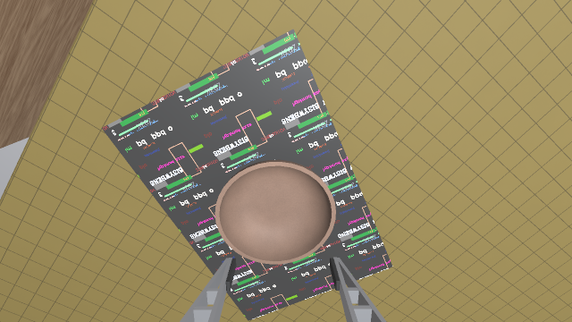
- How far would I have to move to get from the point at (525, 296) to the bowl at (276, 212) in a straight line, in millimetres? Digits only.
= 285
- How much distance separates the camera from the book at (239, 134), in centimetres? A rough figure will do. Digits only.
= 20
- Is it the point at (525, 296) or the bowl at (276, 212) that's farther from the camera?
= point at (525, 296)
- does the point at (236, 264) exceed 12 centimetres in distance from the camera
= yes
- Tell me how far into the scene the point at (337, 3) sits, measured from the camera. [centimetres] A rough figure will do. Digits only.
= 19
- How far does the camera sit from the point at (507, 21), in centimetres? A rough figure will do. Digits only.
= 19
